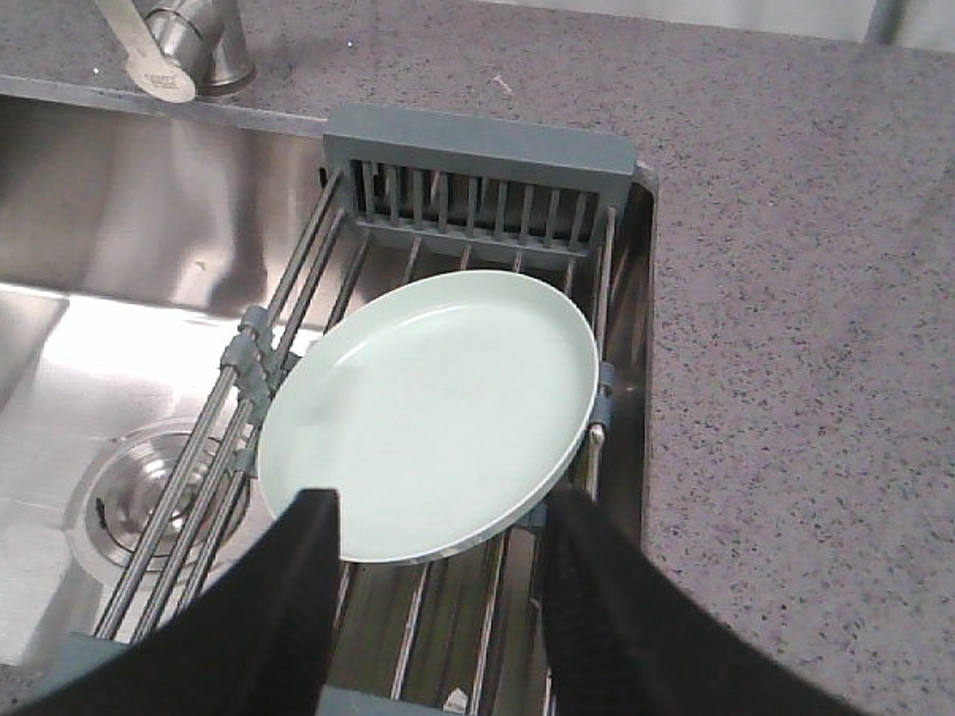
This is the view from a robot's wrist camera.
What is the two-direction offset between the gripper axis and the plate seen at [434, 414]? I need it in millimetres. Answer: left by 4; down by 98
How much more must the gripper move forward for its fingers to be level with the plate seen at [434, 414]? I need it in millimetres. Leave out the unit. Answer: 241
